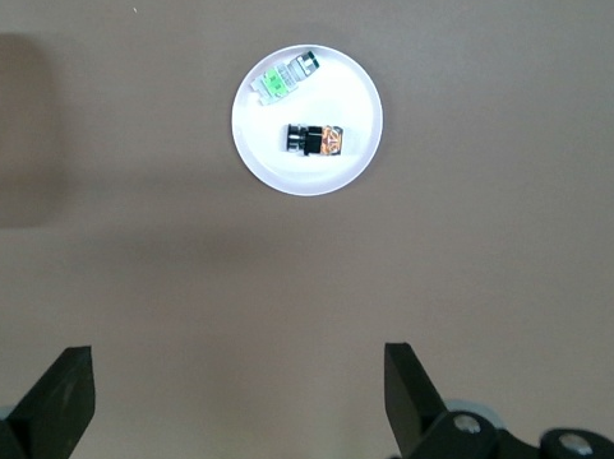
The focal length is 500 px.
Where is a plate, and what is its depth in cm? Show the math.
Position in the image: (337, 96)
Edges: (254, 173), (360, 67)
Span in pixels = sqrt((360 - 254)^2 + (173 - 67)^2) = 150 px
Real span ≈ 18.5 cm
Depth = focal length * real span / span in pixels = 500 * 18.5 / 150 = 61.7 cm
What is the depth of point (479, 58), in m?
0.598
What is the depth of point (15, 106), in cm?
64.5
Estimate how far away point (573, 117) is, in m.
0.600
